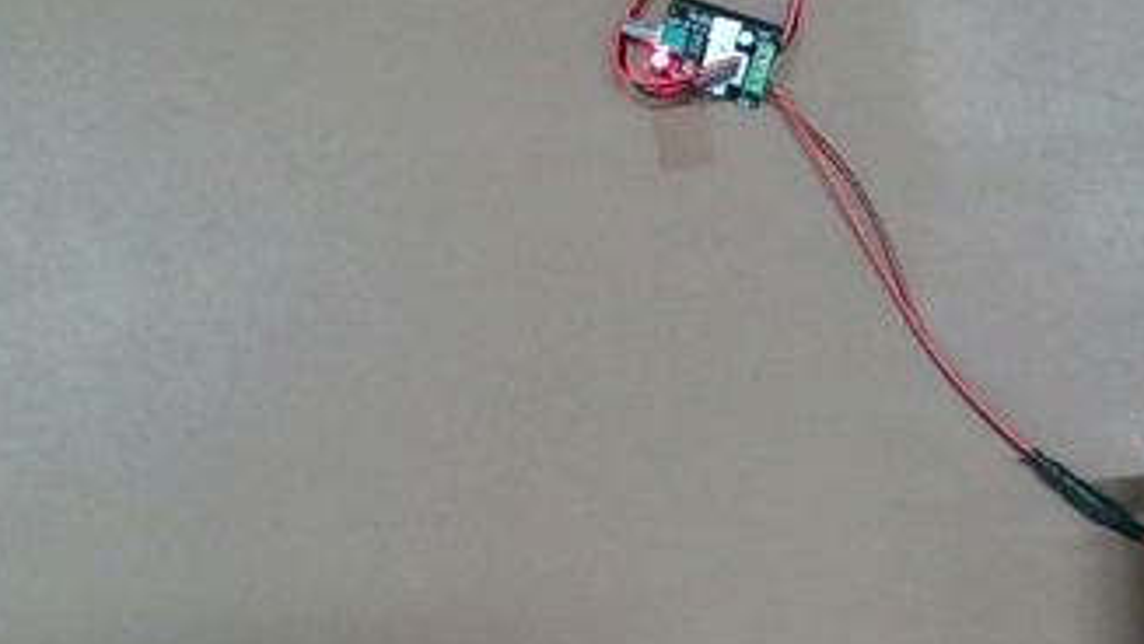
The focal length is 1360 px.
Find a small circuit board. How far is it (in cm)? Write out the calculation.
Pixel: (704, 36)
Edges: (658, 31), (771, 69)
Apparent size = √((771 − 658)² + (69 − 31)²) = 119 px
True size ≈ 4.9 cm
Depth = focal length × true size ÷ apparent size = 1360 × 4.9 ÷ 119 = 56.0 cm
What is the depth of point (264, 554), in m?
0.60
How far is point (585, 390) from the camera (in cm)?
58.9
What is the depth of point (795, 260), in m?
0.58
